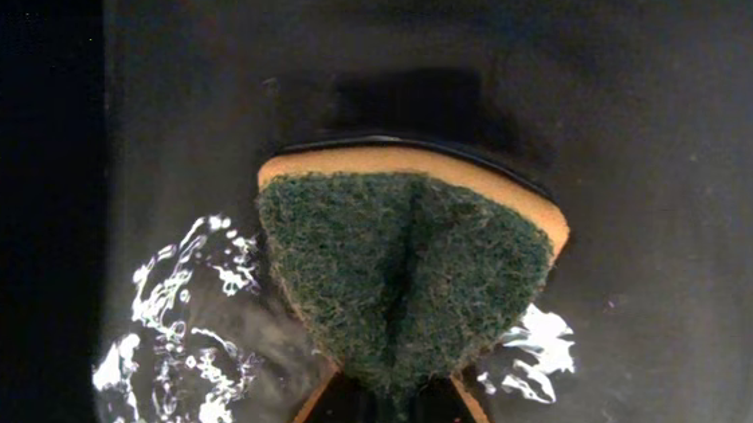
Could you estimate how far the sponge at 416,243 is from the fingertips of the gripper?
Roughly 0.03m
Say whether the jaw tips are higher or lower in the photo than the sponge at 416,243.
Lower
